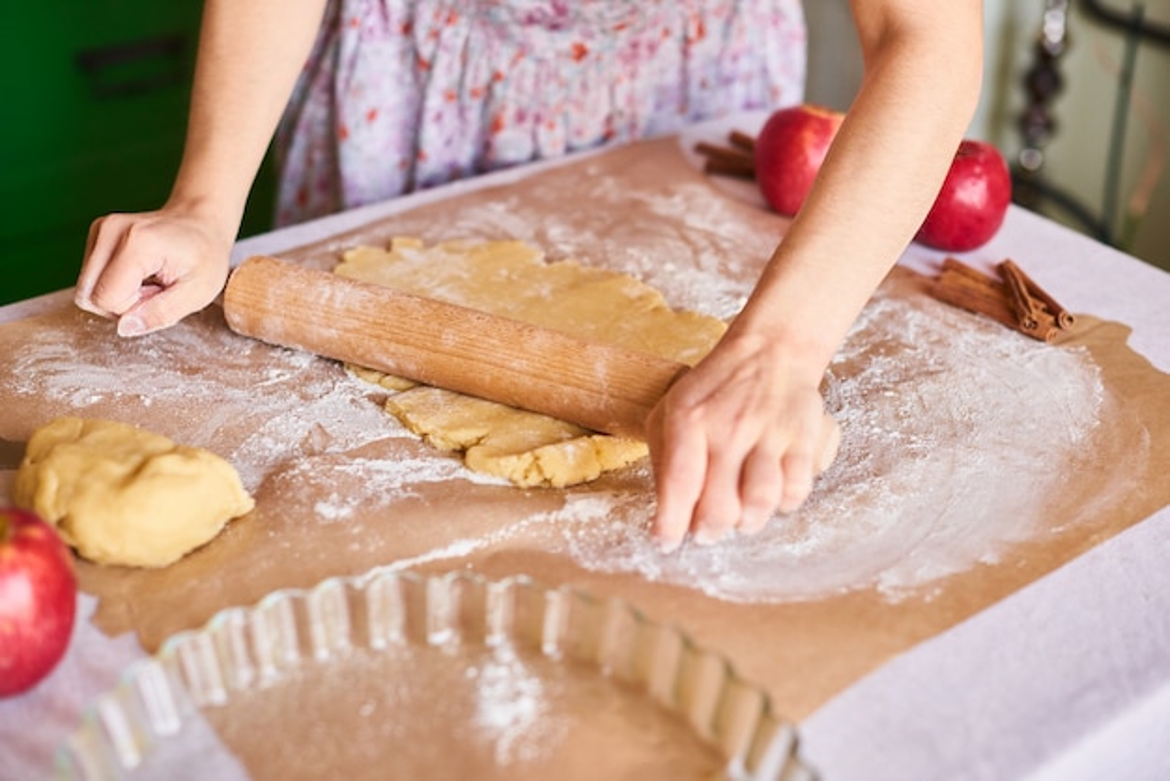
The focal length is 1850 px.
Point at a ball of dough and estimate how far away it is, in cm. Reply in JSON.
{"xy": [128, 490], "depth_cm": 88.7}
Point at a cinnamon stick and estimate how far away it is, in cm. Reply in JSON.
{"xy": [985, 298], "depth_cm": 111.1}
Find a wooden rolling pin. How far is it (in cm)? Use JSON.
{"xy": [449, 346], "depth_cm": 99.7}
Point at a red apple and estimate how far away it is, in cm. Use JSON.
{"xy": [969, 200], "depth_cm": 115.6}
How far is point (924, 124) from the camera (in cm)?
96.5
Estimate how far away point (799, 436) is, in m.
0.884
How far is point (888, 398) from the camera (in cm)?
102.2
